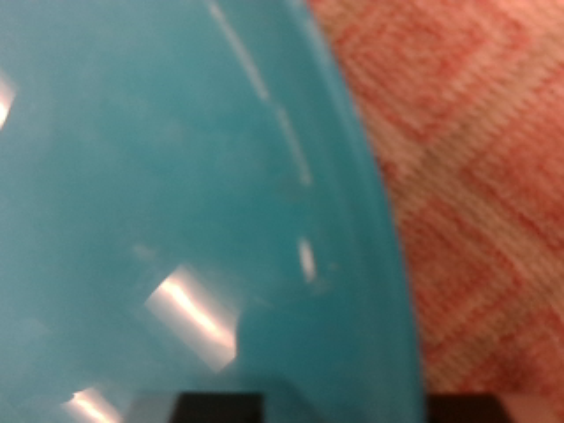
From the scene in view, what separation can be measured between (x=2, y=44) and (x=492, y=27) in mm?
68

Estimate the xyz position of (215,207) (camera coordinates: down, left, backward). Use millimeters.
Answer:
(0, 11, -77)

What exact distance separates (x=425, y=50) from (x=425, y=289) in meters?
0.031

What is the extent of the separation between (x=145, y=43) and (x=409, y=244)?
45 mm

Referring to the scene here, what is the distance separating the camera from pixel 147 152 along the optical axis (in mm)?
78

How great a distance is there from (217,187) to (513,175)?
0.128 ft

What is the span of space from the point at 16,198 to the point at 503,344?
0.075 metres

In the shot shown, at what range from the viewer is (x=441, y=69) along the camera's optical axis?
0.067 m

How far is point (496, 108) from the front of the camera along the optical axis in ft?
0.216

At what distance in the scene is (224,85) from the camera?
7.4 centimetres

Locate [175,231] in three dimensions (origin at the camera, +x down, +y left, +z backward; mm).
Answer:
(3, 17, -79)

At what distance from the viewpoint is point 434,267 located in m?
0.073

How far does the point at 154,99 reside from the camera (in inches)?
3.00

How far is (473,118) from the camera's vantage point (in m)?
0.067

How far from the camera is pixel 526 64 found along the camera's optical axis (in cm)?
6.4

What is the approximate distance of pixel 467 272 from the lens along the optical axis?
0.235 feet

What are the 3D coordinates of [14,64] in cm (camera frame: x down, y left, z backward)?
(-2.1, 4.0, -8.0)

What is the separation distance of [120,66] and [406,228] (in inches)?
1.80
